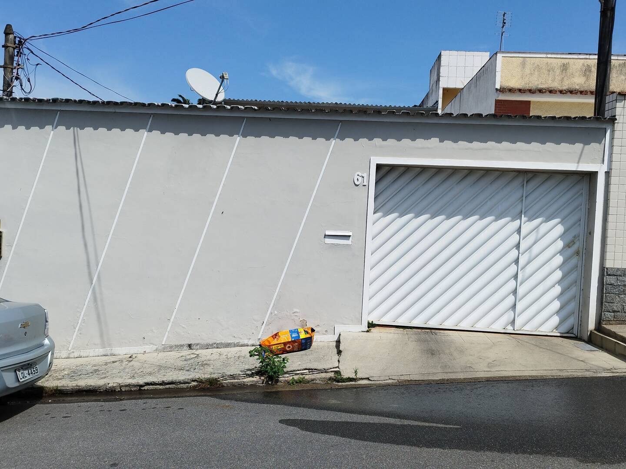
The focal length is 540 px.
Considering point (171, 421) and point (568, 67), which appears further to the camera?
point (568, 67)

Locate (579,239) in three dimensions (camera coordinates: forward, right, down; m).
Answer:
(7.75, 3.85, 0.07)

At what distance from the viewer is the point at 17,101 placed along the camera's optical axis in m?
7.87

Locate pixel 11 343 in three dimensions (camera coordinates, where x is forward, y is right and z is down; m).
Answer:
(5.16, -2.87, 1.04)

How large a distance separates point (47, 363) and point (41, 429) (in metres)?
0.85

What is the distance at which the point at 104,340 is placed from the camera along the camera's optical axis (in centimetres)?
793

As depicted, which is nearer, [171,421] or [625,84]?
[171,421]

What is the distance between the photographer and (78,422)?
5157mm

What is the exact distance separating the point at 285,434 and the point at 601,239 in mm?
5429

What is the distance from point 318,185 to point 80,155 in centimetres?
350

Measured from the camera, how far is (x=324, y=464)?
3.96m

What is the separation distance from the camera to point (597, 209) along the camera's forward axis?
7.47 metres

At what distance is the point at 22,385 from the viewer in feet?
16.9

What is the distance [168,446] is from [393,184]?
4877 millimetres

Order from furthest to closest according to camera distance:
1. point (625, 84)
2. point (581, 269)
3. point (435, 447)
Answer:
point (625, 84), point (581, 269), point (435, 447)

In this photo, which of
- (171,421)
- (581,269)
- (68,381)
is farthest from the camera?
(581,269)

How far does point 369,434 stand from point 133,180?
516 centimetres

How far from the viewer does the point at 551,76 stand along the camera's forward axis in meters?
15.3

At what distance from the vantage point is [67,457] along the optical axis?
426 centimetres

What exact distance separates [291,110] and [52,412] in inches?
188

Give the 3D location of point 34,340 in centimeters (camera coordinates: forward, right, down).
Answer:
(554, -284, 108)

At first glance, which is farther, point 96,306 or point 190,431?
point 96,306

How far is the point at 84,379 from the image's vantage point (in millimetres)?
6523
